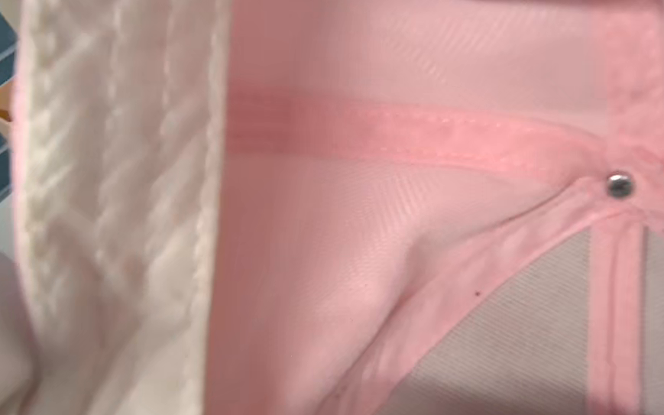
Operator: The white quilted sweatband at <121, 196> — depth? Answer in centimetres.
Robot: 8.1
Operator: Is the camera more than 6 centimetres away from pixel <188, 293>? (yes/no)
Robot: yes
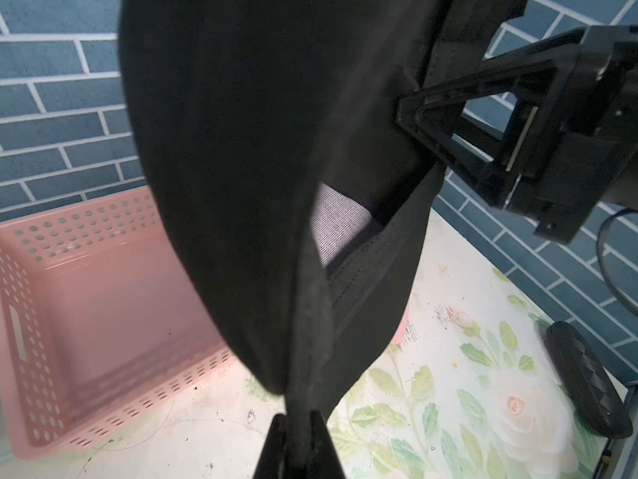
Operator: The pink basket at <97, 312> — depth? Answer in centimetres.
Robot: 34.7
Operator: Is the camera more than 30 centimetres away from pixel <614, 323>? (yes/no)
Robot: yes
